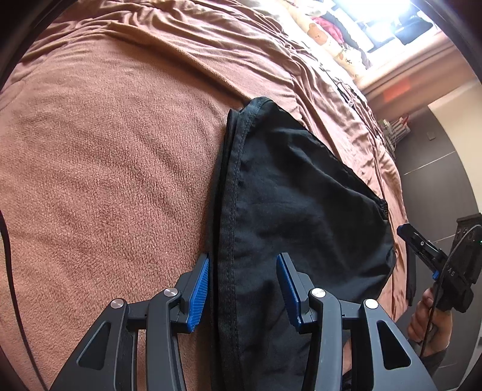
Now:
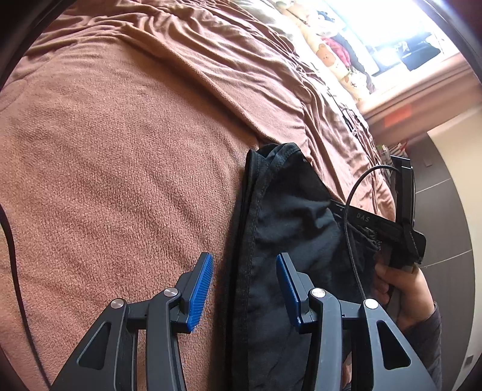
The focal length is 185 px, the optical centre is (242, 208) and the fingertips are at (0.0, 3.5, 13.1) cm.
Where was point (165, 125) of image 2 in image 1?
[151, 96]
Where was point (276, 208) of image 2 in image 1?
[258, 153]
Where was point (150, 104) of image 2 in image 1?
[137, 81]
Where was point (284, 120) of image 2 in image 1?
[272, 89]
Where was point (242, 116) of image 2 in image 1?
[226, 84]
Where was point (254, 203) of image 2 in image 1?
[236, 152]
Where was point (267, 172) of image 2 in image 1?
[244, 118]
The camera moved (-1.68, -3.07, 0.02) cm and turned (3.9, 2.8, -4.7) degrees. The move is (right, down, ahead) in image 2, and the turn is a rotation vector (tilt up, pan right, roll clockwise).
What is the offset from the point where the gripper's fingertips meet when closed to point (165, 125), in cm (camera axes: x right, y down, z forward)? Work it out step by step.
In image 1: (151, 96)
Lens distortion: too large to triangulate
Depth by eye ≈ 13.3 cm
Right of the camera ≈ -6.4 cm
Down from the camera ≈ -6.8 cm
Offset = (right, down, depth) − fingertips = (-6.4, -6.8, 13.3) − (0.0, 3.5, 13.1) = (-6.4, -10.3, 0.2) cm
Is that point where the fingertips would close? no
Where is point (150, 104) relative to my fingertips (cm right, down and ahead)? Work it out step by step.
In image 1: (137, 81)
Lens distortion: too large to triangulate
Depth by eye ≈ 12.9 cm
Right of the camera ≈ -8.1 cm
Down from the camera ≈ -9.1 cm
Offset = (right, down, depth) − fingertips = (-8.1, -9.1, 12.9) − (0.0, 3.5, 13.1) = (-8.1, -12.6, -0.2) cm
Is that point where the fingertips would close? no
